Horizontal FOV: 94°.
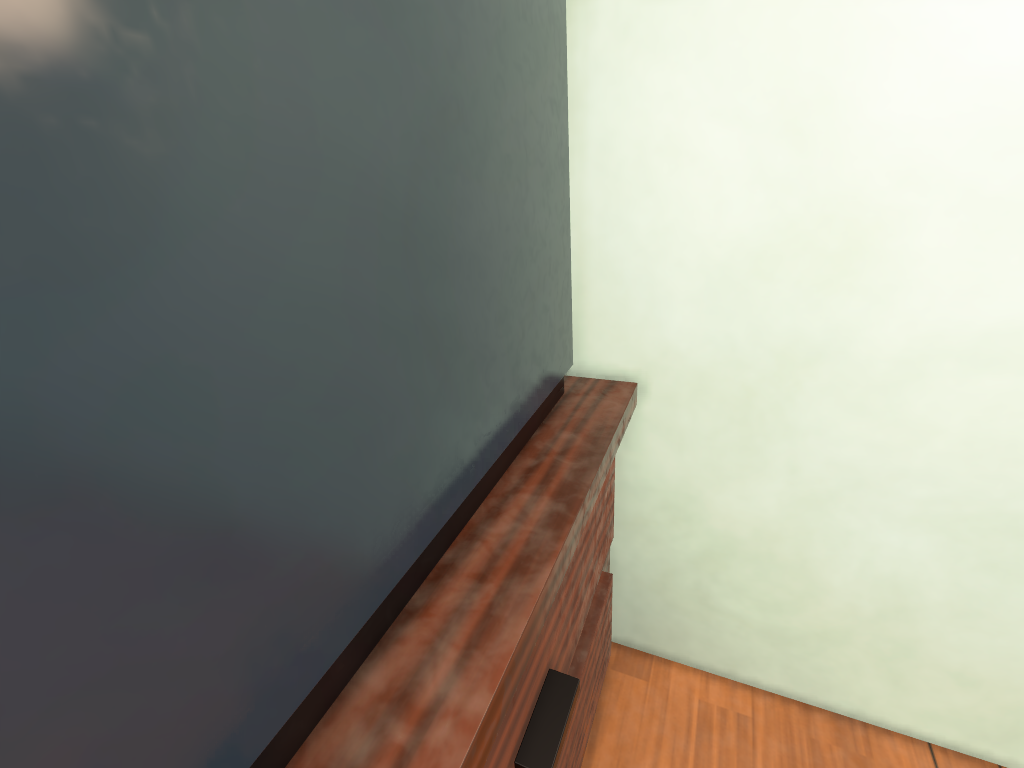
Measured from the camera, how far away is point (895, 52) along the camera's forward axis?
76.3cm

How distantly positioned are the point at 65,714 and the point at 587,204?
1.058 m

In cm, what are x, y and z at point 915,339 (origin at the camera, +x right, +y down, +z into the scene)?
(76.8, -8.5, 90.6)

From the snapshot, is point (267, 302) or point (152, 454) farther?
point (267, 302)

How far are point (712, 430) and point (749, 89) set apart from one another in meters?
0.703

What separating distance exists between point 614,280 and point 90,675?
1033 millimetres

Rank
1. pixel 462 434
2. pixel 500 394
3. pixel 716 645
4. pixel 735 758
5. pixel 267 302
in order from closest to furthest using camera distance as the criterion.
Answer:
1. pixel 267 302
2. pixel 462 434
3. pixel 500 394
4. pixel 735 758
5. pixel 716 645

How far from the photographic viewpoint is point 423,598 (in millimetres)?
598

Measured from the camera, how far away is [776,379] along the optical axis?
1.036 metres

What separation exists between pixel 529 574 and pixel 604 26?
38.68 inches

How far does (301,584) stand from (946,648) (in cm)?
148.3

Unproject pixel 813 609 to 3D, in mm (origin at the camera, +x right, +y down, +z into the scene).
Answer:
(776, 580, 1225)

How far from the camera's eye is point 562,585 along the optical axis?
76.4cm

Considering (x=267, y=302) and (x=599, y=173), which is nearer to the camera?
(x=267, y=302)

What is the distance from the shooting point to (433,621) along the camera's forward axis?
566 mm

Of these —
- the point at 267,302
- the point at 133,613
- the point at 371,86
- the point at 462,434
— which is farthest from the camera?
the point at 462,434

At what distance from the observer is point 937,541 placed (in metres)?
1.037

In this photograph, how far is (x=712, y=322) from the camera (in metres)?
1.042

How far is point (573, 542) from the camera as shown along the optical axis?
71.8 centimetres

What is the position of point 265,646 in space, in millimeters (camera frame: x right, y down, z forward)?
(-184, 196, 355)

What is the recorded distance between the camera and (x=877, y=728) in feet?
4.218

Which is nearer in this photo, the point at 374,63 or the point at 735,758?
the point at 374,63

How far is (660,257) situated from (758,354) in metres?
0.298
